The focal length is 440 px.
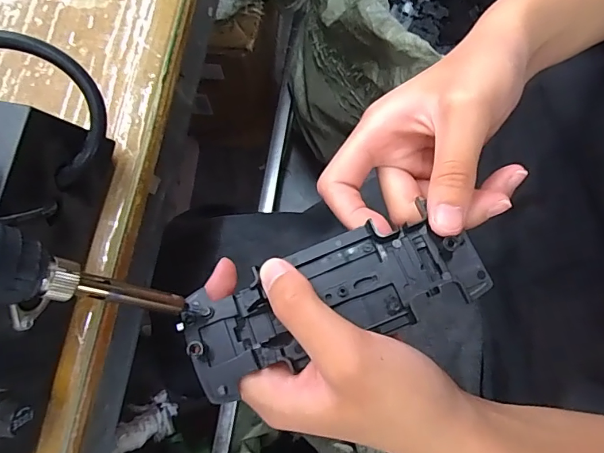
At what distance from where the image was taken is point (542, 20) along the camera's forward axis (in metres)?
0.220

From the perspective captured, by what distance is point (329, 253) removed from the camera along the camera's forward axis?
0.195m

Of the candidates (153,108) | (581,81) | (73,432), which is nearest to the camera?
(73,432)

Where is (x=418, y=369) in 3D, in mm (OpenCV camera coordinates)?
(45, 55, 169)

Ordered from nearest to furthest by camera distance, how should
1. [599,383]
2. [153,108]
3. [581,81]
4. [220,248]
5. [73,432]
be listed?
[73,432] < [153,108] < [599,383] < [581,81] < [220,248]

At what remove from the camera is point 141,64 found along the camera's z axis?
0.216 m

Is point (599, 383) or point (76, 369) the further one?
point (599, 383)

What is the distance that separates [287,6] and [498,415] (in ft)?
2.759

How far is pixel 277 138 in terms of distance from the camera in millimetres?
860

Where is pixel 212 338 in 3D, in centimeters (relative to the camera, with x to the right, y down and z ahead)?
(-3.8, 4.7, 18.6)

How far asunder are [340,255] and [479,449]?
0.093m

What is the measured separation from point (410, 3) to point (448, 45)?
0.093 metres

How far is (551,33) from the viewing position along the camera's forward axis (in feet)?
0.745

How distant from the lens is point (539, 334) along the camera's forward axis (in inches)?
13.38

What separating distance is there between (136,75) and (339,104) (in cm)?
55.6

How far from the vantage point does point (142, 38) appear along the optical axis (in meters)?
0.219

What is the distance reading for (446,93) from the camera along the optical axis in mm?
190

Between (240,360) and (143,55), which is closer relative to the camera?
(240,360)

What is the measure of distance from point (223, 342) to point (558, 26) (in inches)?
8.98

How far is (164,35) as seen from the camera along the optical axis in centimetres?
22.0

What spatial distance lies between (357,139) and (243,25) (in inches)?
24.13

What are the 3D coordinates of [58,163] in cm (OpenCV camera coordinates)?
(-9.1, -2.3, 16.5)

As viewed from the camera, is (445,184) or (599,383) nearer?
(445,184)
